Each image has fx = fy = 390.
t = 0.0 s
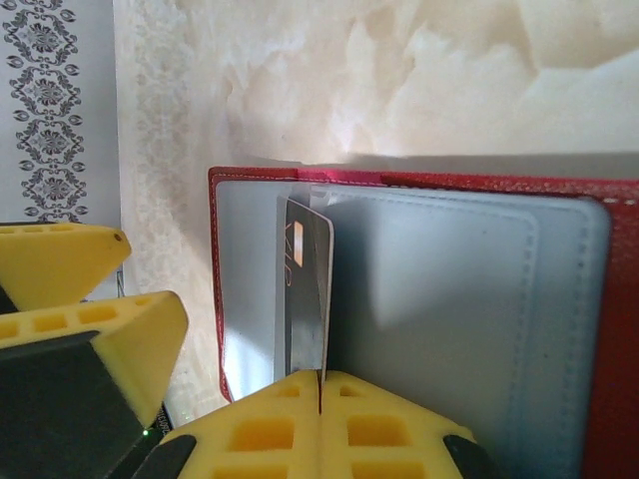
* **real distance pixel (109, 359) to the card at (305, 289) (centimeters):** 5.6
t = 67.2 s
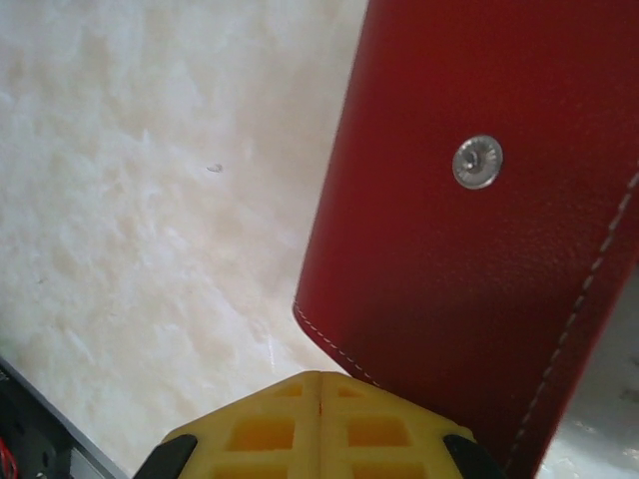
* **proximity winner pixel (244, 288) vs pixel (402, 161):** pixel (402, 161)
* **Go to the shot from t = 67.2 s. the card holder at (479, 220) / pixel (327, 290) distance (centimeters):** 3.9
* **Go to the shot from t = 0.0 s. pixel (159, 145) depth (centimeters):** 28.5
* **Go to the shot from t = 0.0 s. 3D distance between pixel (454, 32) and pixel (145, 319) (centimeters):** 11.0
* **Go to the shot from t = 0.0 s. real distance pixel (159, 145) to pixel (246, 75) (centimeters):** 16.0
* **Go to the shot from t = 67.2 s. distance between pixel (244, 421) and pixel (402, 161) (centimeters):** 5.8
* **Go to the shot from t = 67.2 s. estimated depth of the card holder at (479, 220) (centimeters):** 7.2
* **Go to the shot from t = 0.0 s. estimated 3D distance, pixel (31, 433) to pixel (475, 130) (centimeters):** 12.2
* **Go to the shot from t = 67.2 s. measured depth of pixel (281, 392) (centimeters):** 7.9
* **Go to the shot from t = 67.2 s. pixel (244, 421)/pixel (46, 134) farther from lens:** pixel (46, 134)
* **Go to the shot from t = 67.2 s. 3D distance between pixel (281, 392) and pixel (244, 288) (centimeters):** 7.6
